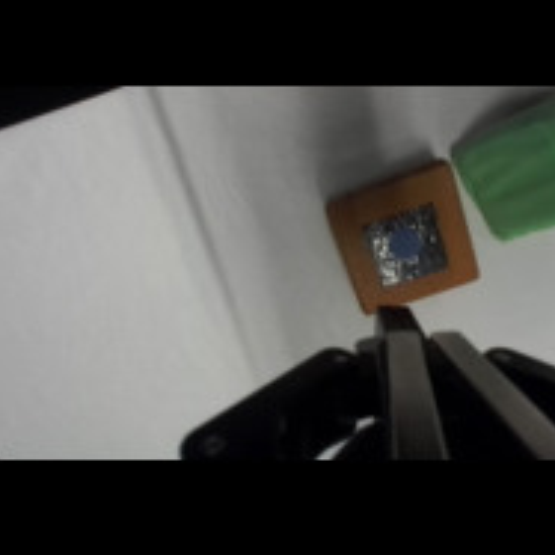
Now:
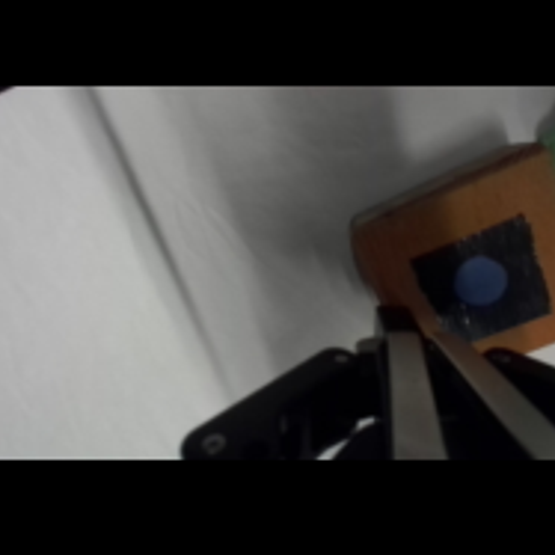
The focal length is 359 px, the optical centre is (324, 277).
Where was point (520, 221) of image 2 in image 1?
[430, 206]
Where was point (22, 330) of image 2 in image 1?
[86, 262]
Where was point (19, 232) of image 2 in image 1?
[92, 191]
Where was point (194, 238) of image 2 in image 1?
[217, 204]
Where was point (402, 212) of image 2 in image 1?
[357, 195]
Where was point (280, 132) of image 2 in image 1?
[282, 135]
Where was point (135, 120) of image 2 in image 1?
[182, 118]
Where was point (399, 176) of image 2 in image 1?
[361, 172]
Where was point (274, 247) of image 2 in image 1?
[272, 214]
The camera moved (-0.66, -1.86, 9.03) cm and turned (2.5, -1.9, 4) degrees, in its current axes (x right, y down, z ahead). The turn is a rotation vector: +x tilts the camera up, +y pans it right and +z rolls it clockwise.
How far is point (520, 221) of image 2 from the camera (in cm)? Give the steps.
Match in image 1: (430, 206)
Lens distortion: small
Without the rotation = (430, 206) rotated by (-2.5, 1.9, -4) degrees = (437, 214)
Parallax in x = 437 - 520 = -83 px
Pixels from centre = 437 - 324 = 113 px
Depth = (focal length × move right - pixels from centre × move ahead) / parallax = (359 × (-0.66) - 113 × 9.03) / (-83) = (-236.94 - 1020.39) / (-83) = -1257.33 / (-83) = 15.1 cm
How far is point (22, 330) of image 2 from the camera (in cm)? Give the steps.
Match in image 1: (86, 262)
Lens distortion: small
Without the rotation = (86, 262) rotated by (-2.5, 1.9, -4) degrees = (103, 294)
Parallax in x = 103 - 22 = 81 px
Pixels from centre = 103 - 324 = -221 px
Depth = (focal length × move right - pixels from centre × move ahead) / parallax = (359 × (-0.66) - (-221) × 9.03) / 81 = (-236.94 - (-1995.63)) / 81 = 1758.69 / 81 = 21.7 cm
